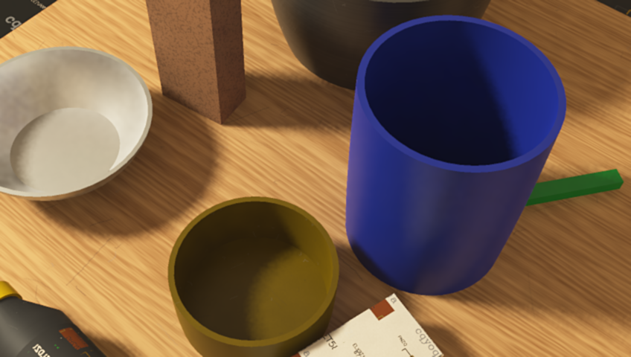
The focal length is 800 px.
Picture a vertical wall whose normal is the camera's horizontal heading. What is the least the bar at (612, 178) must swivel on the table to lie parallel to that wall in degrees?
13

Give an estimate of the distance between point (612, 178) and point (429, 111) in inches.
6.1

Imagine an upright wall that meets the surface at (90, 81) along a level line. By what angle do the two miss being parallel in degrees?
37

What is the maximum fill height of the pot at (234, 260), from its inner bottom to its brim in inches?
1.7

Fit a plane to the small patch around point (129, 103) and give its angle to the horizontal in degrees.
53

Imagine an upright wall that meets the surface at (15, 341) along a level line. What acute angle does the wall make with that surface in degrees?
73

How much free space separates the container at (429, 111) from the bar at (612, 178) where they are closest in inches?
0.5

